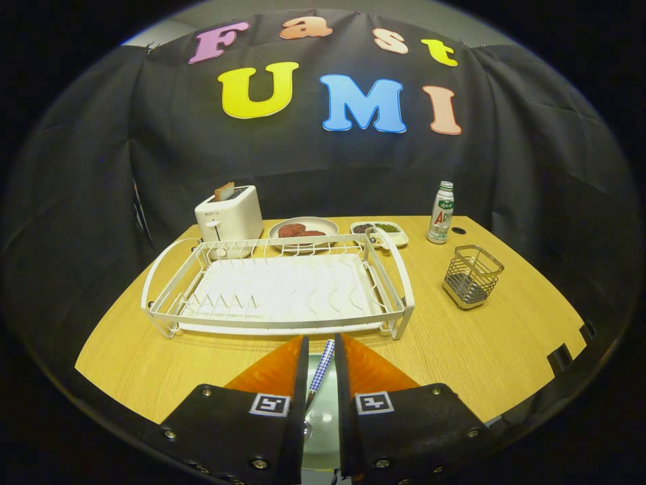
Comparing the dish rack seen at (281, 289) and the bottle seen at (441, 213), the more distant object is the bottle.
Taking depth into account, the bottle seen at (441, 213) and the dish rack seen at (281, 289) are 47.6 cm apart.
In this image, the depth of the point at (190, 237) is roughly 66.8 cm.
